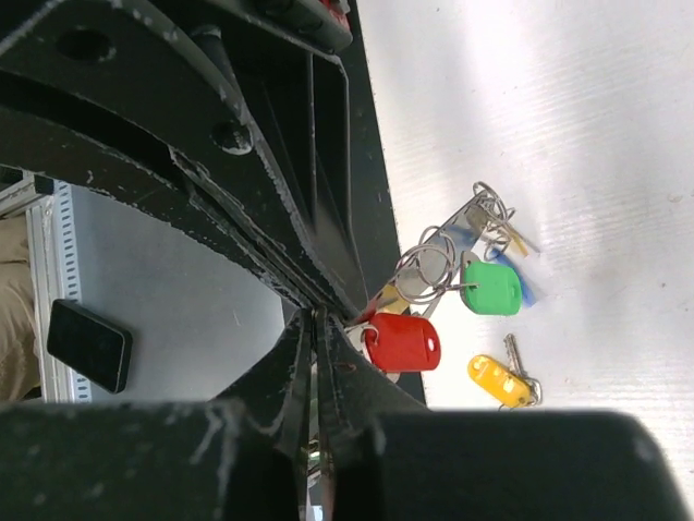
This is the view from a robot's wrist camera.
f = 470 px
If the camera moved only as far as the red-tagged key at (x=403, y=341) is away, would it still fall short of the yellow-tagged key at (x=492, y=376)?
Yes
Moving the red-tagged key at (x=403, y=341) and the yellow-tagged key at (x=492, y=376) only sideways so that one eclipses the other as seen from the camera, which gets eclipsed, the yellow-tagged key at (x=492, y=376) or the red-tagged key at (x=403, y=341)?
The yellow-tagged key
